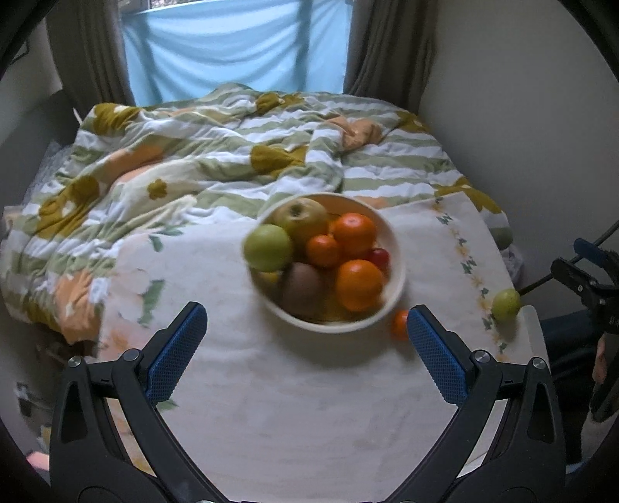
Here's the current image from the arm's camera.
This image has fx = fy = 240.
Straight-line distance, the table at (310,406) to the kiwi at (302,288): 135 millimetres.
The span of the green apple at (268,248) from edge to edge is 55 millimetres.
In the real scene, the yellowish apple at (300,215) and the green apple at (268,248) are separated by 61 millimetres, point to point.
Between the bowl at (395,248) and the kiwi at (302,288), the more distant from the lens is the bowl.
